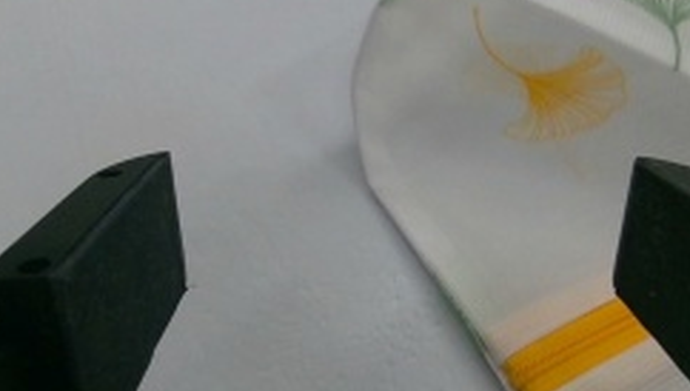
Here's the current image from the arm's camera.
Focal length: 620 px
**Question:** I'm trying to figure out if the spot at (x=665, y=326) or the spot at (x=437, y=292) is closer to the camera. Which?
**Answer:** the spot at (x=665, y=326)

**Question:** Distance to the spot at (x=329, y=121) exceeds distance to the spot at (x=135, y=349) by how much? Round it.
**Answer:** roughly 12 centimetres

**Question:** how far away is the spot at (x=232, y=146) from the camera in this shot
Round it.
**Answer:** roughly 20 centimetres

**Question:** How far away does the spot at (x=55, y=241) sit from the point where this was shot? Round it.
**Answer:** roughly 8 centimetres

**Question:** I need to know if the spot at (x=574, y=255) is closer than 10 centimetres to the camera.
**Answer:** no

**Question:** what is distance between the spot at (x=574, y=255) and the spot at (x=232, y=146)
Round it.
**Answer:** roughly 11 centimetres

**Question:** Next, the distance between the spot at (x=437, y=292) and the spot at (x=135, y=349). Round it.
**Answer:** roughly 10 centimetres

